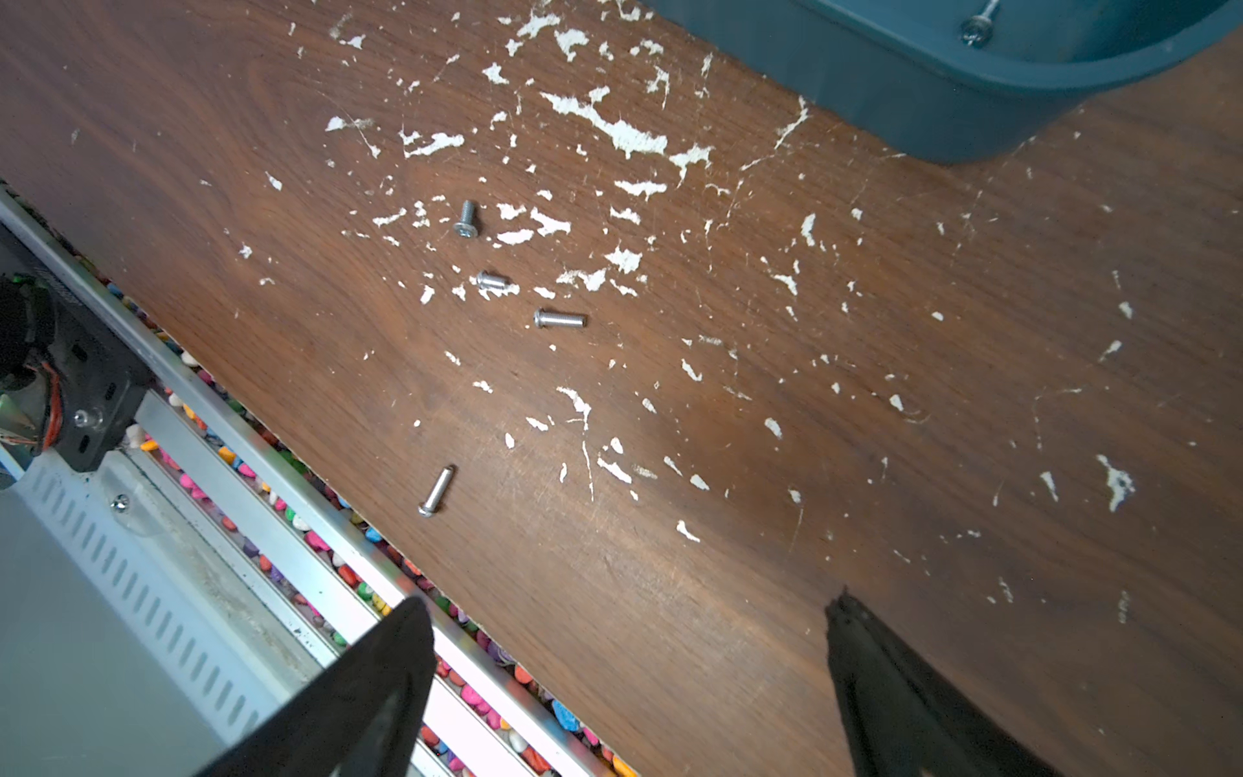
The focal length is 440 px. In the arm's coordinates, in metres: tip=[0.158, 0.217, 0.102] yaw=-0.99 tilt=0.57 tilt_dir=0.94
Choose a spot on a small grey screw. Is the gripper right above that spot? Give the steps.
Small grey screw: pixel (463, 228)
Where the gripper would land: (675, 518)
Gap right in the picture: about -0.102 m
Gap up in the picture: about 0.124 m
Picture right, in the arm's axes = (cos(yaw), sin(yaw)) = (cos(-0.99), sin(-0.99)) = (0.549, -0.836)
Picture up, in the arm's axes = (-sin(yaw), cos(yaw)) = (0.836, 0.549)
Move = gap right * picture right + gap up * picture up = -0.102 * (0.549, -0.836) + 0.124 * (0.836, 0.549) = (0.048, 0.153) m
Goal = tip + move = (0.158, 0.217) + (0.048, 0.153) = (0.206, 0.370) m
Distance to move = sqrt(0.048^2 + 0.153^2) = 0.160 m
Lined up (within 0.02 m)? 0.160 >= 0.02, so no
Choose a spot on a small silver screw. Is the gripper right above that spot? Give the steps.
Small silver screw: pixel (489, 281)
Where the gripper would land: (675, 518)
Gap right in the picture: about -0.088 m
Gap up in the picture: about 0.099 m
Picture right, in the arm's axes = (cos(yaw), sin(yaw)) = (cos(-0.99), sin(-0.99)) = (0.549, -0.836)
Picture up, in the arm's axes = (-sin(yaw), cos(yaw)) = (0.836, 0.549)
Move = gap right * picture right + gap up * picture up = -0.088 * (0.549, -0.836) + 0.099 * (0.836, 0.549) = (0.034, 0.128) m
Goal = tip + move = (0.158, 0.217) + (0.034, 0.128) = (0.192, 0.345) m
Distance to move = sqrt(0.034^2 + 0.128^2) = 0.132 m
Lined up (within 0.02 m)? 0.132 >= 0.02, so no
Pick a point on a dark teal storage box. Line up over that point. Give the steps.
Dark teal storage box: pixel (878, 60)
Where the gripper would land: (675, 518)
Gap right in the picture: about 0.067 m
Gap up in the picture: about 0.142 m
Picture right, in the arm's axes = (cos(yaw), sin(yaw)) = (cos(-0.99), sin(-0.99)) = (0.549, -0.836)
Picture up, in the arm's axes = (-sin(yaw), cos(yaw)) = (0.836, 0.549)
Move = gap right * picture right + gap up * picture up = 0.067 * (0.549, -0.836) + 0.142 * (0.836, 0.549) = (0.155, 0.022) m
Goal = tip + move = (0.158, 0.217) + (0.155, 0.022) = (0.313, 0.239) m
Distance to move = sqrt(0.155^2 + 0.022^2) = 0.157 m
Lined up before moving (within 0.02 m)? 0.157 >= 0.02, so no
